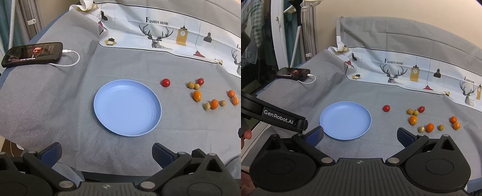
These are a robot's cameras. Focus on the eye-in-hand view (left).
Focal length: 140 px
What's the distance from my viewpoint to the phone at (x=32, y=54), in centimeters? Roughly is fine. 27 cm.
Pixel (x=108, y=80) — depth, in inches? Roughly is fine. 19 in.
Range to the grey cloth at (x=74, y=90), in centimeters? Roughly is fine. 36 cm.
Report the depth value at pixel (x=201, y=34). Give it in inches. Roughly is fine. 24 in.
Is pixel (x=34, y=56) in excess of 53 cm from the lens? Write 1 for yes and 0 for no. 0
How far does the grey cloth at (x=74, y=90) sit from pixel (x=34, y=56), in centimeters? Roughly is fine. 14 cm.
